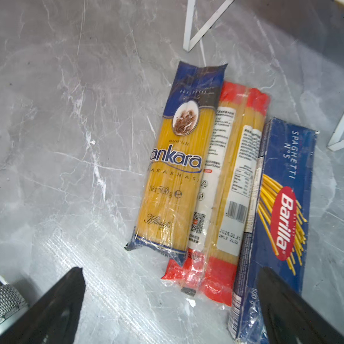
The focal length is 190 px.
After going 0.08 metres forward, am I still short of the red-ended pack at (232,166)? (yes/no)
Yes.
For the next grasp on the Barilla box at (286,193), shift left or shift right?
Right.
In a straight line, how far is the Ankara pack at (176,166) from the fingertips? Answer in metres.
0.16 metres.
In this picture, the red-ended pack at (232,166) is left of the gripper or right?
Right.
